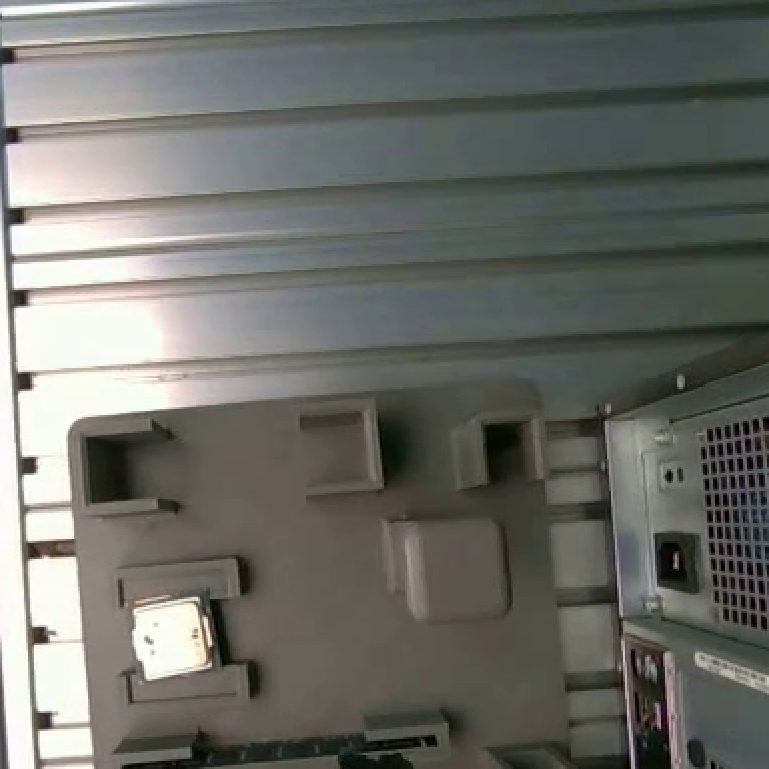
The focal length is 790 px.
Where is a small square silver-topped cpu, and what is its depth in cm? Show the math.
Pixel: (173, 639)
Edges: (132, 643), (213, 628)
Apparent size = sqrt((213 - 132)^2 + (643 - 628)^2) = 82 px
True size ≈ 3.6 cm
Depth = focal length * true size / apparent size = 790 * 3.6 / 82 = 34.7 cm
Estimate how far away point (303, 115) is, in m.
0.377
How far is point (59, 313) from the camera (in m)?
0.373
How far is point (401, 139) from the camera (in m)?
0.377
